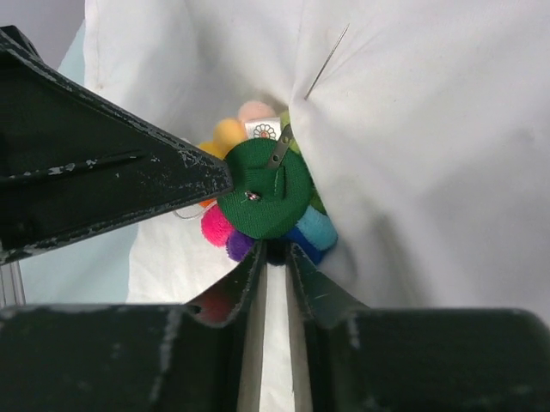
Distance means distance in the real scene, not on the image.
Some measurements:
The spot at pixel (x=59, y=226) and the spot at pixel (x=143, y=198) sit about one inch from each other.
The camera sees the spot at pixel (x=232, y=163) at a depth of six inches.
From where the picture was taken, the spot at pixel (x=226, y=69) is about seven inches away.
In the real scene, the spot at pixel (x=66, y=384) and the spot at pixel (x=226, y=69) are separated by seven inches, point to point.
